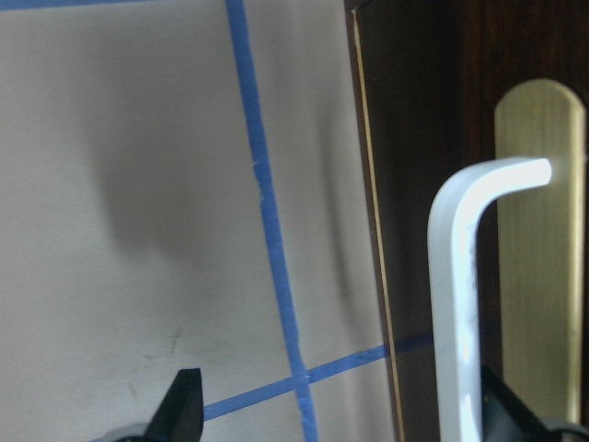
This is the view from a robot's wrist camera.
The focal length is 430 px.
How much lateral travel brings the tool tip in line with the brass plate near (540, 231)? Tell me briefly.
My estimate is 7cm to the right.
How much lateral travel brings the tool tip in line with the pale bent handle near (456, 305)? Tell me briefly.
My estimate is 4cm to the right.
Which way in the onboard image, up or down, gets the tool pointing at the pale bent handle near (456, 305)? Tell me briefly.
Go up.
